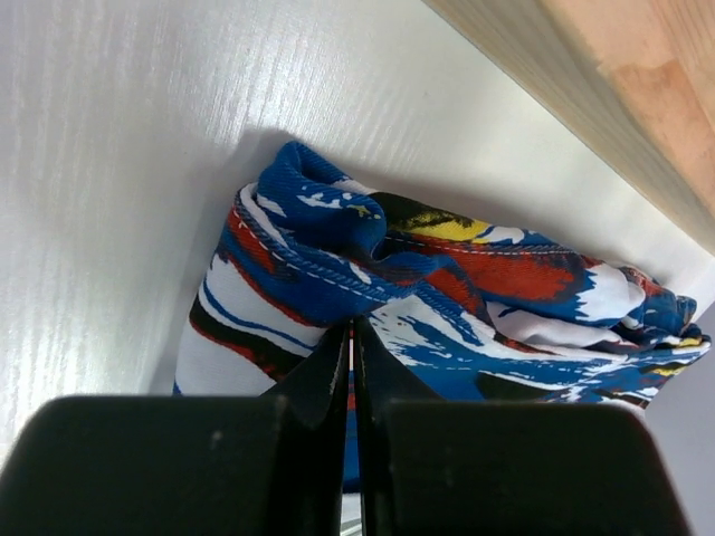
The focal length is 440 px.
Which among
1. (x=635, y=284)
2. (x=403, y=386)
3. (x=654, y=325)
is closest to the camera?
(x=403, y=386)

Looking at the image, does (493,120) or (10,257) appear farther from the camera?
(493,120)

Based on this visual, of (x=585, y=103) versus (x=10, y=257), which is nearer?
(x=10, y=257)

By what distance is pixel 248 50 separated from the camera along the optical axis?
0.354 ft

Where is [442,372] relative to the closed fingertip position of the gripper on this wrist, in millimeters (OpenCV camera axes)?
(41, 28, 49)

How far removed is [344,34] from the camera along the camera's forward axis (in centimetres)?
11.8

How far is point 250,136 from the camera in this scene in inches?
4.75

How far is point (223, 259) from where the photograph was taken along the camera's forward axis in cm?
12.5

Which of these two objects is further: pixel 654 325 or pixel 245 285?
pixel 654 325

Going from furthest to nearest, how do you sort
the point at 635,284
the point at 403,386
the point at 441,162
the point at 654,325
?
the point at 654,325
the point at 635,284
the point at 441,162
the point at 403,386

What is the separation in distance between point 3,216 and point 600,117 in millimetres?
170

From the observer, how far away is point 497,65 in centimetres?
15.0

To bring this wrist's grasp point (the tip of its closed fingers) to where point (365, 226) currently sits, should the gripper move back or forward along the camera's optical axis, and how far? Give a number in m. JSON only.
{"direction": "back", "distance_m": 0.021}

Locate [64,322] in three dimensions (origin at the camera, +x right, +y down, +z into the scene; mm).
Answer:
(-83, 15, 123)

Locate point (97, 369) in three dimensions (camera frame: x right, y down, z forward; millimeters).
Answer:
(-83, 31, 138)

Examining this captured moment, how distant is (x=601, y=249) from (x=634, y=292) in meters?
0.056

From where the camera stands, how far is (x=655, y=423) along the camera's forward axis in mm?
753

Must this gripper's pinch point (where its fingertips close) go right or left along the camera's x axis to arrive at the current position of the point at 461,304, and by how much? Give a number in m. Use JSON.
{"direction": "right", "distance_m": 0.044}

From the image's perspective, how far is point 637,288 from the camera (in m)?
0.246

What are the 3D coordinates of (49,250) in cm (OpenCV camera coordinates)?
(-7.8, -0.5, 11.0)

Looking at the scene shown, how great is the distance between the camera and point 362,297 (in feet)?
0.415

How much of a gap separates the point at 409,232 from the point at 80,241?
0.102 meters

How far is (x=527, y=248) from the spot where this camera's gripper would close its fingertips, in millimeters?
94

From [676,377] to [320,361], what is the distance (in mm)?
848

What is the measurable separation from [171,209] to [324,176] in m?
0.044

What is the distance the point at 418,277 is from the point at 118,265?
91 millimetres

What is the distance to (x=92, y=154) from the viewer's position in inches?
4.04
